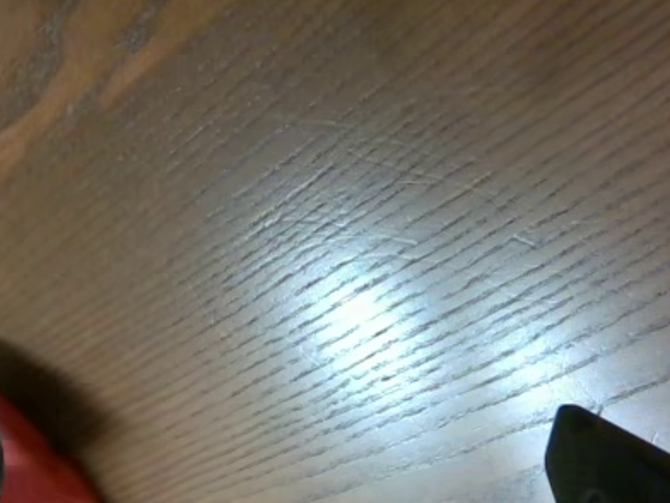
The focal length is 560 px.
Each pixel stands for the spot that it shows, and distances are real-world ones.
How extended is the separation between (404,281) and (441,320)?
1.8 cm

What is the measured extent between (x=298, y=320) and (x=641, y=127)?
0.108m

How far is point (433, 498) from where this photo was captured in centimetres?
20.8

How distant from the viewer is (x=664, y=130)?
0.148 m

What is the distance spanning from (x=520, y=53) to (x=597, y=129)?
28 mm

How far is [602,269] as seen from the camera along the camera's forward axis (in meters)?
0.165

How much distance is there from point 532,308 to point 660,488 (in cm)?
10.0

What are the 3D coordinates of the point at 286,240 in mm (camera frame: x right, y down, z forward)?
(-15, -3, 168)

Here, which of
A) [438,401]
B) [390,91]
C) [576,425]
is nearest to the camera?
[576,425]

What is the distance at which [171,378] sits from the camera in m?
0.194

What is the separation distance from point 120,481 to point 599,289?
19.1 cm

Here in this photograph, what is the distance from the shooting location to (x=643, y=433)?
0.616 ft

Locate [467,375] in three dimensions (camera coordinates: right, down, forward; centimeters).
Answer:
(4.2, 4.0, 18.3)

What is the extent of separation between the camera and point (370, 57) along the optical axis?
0.473ft

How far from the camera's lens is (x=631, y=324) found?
17.2 centimetres

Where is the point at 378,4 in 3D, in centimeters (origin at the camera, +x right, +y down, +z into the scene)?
(1.0, -6.1, 13.9)

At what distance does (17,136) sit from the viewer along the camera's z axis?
159 mm

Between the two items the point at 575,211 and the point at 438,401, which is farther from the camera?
the point at 438,401

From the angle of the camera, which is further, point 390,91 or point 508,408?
point 508,408

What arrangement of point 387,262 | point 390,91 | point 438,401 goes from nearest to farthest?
1. point 390,91
2. point 387,262
3. point 438,401

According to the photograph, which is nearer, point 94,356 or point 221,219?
point 221,219

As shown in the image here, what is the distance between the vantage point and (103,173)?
0.163 metres

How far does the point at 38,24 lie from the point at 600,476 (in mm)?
165
